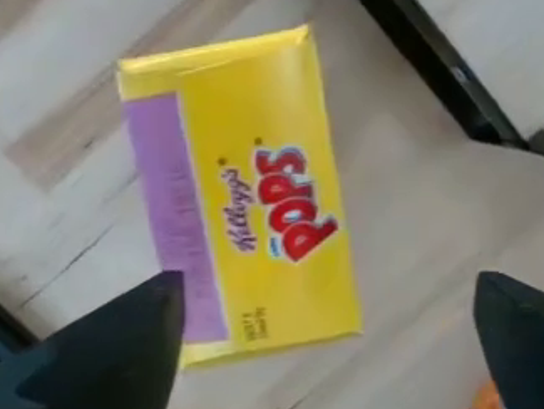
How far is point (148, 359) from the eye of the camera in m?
0.09

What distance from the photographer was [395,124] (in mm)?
237

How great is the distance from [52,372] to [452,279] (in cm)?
21.7

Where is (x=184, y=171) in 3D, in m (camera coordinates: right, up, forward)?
(-0.018, 0.007, 0.113)

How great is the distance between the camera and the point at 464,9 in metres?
0.18

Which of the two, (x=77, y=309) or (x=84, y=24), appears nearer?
(x=84, y=24)

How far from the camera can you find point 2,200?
0.773 ft

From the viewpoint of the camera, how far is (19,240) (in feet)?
0.79

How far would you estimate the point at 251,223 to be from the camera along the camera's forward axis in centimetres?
11.5

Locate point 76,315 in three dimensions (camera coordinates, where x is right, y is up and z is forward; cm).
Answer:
(-8.8, -5.0, 24.7)

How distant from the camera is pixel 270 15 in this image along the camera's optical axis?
8.92 inches

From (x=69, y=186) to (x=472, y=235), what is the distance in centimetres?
18.2

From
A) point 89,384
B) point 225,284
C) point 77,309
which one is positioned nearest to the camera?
point 89,384

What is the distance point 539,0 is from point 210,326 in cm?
15.8

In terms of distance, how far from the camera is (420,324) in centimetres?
25.5

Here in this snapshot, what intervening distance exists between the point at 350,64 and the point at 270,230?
0.14 meters

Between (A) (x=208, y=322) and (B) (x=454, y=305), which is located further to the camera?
(B) (x=454, y=305)

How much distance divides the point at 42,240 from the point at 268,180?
16.2cm

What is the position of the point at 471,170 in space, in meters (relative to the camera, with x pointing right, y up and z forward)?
(0.090, 0.015, 0.242)

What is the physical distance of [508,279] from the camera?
103mm

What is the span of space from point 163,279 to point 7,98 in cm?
16.7

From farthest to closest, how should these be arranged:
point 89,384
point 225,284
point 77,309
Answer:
point 77,309
point 225,284
point 89,384

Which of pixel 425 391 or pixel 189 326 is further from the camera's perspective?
pixel 425 391
